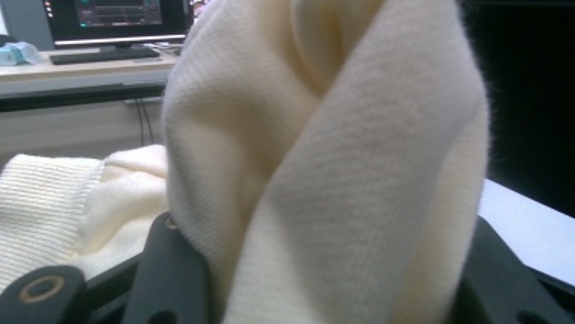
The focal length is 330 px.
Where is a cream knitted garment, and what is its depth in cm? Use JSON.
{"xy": [326, 115], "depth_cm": 5.5}
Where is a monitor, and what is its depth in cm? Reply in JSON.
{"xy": [114, 5], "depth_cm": 148.8}
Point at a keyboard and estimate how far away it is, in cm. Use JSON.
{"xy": [129, 53], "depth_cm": 146.4}
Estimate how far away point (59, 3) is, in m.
1.381
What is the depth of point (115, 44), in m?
1.558
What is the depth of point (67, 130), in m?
1.240
